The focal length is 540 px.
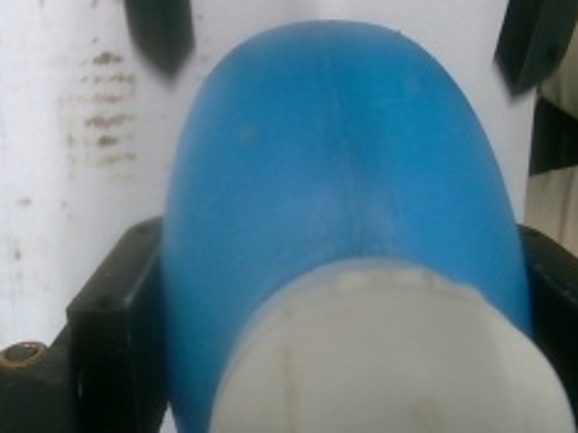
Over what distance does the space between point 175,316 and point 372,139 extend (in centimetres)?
4.0

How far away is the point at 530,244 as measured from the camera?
9.4 centimetres

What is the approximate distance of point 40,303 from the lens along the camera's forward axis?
1.017 ft

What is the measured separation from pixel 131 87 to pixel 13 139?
2.92 inches

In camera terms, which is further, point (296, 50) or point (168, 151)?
point (168, 151)

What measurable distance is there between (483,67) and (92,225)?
0.779 feet

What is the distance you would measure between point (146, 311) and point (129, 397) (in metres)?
0.012

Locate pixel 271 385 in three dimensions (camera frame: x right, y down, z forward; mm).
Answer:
(-2, 18, 55)

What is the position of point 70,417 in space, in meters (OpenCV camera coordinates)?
(-0.026, 0.024, 0.061)

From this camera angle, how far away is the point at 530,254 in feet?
0.297

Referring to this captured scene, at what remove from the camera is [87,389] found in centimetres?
7.4

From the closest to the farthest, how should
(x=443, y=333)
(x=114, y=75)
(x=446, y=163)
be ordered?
(x=443, y=333)
(x=446, y=163)
(x=114, y=75)

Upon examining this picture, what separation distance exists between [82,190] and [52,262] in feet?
0.151

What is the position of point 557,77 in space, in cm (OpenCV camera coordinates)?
(22.9, -11.9, 46.4)

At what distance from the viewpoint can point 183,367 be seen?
0.257ft

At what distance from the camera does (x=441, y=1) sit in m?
0.296

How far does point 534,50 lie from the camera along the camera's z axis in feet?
0.399

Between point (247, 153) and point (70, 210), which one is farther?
point (70, 210)

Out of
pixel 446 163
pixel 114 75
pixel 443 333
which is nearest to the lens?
pixel 443 333

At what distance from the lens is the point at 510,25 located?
129mm

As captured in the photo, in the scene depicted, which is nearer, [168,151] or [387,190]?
[387,190]

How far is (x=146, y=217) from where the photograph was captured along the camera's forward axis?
0.305 meters

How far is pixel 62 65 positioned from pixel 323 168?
0.268 m
